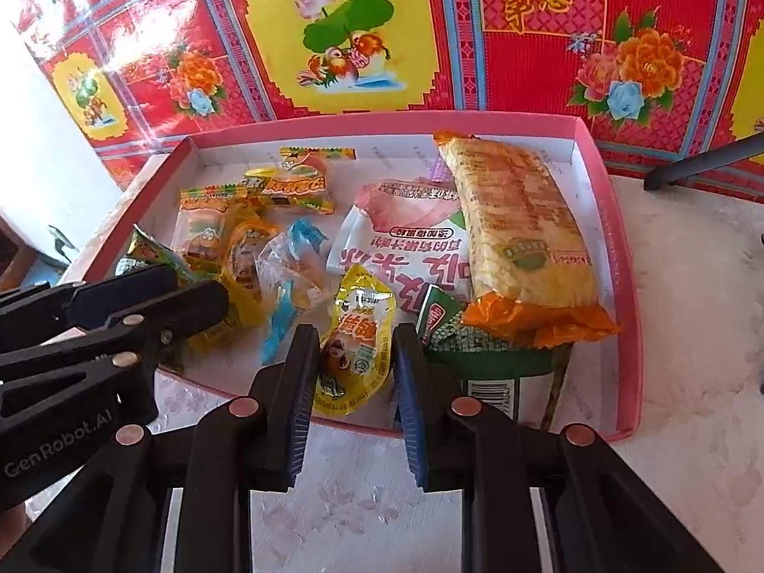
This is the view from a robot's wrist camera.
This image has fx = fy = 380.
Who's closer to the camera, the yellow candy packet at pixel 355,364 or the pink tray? yellow candy packet
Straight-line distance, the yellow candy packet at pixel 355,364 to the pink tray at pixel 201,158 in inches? 9.2
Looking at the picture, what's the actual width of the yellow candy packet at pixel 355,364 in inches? 0.8
